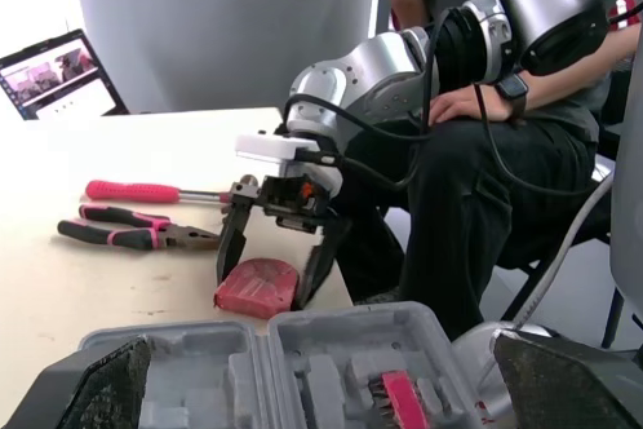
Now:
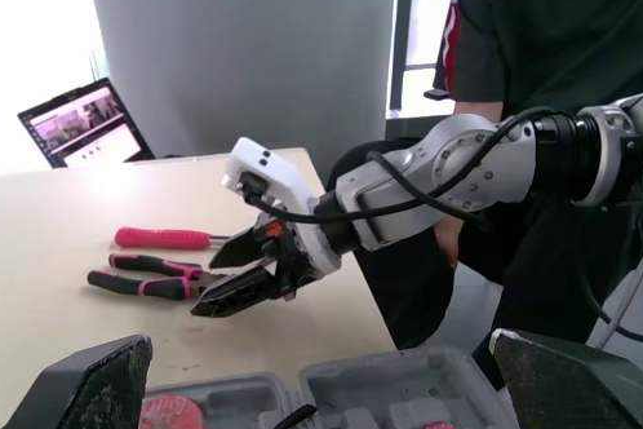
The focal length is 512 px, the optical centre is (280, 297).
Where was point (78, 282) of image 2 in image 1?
[48, 231]
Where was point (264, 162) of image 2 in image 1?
moved
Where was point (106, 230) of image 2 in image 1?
[78, 183]
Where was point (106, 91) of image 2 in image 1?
[79, 43]
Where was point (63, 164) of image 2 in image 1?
[35, 117]
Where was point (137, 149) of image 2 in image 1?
[112, 104]
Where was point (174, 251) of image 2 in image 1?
[144, 203]
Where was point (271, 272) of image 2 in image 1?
moved
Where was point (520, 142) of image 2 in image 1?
moved
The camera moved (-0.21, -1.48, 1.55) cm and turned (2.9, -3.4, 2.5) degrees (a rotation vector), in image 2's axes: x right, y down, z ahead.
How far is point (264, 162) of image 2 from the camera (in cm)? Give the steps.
Same point in image 1: it moved, so can't triangulate
Depth ≈ 33.7 cm
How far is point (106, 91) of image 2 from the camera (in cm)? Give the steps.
Same point in image 1: (79, 43)
Lens distortion: small
Without the rotation = (79, 43) rotated by (-2.9, 3.4, -2.5) degrees = (108, 87)
Parallax in y = 87 − 91 = -4 px, too small to triangulate
Depth ≈ 99.8 cm
